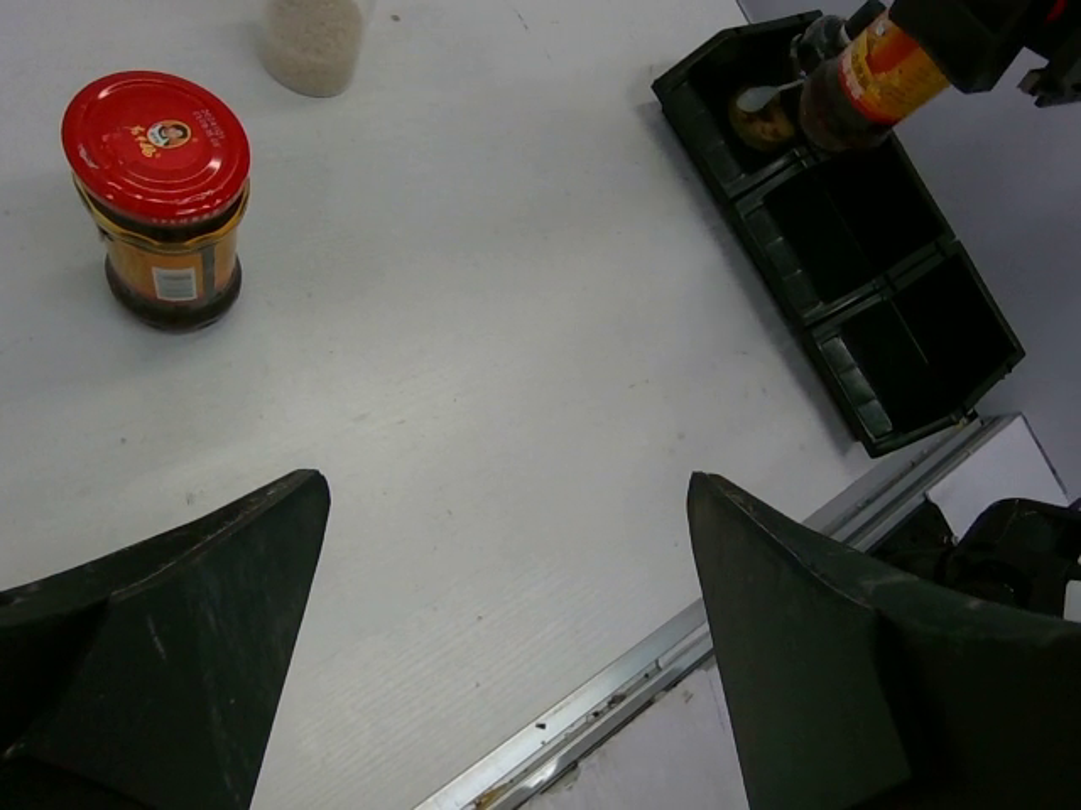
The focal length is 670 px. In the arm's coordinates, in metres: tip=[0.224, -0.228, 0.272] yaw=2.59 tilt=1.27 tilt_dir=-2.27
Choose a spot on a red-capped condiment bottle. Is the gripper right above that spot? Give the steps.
Red-capped condiment bottle: pixel (156, 147)
Spot straight below the gripper: (317, 583)
Error right in the picture ≈ -0.101 m
Error up in the picture ≈ 0.148 m
Picture right, in the arm's axes = (cos(yaw), sin(yaw)) = (cos(2.59), sin(2.59)) = (-0.852, 0.524)
Picture up, in the arm's axes = (-sin(yaw), cos(yaw)) = (-0.524, -0.852)
Move = error right · picture right + error up · picture up = -0.101 · (-0.852, 0.524) + 0.148 · (-0.524, -0.852) = (0.009, -0.179) m
Target = tip + move = (0.224, -0.228) + (0.009, -0.179) = (0.233, -0.407) m
Distance to move = √(0.009² + (-0.179)²) = 0.179 m
Lined up (within 0.02 m)? 0.179 ≥ 0.02, so no
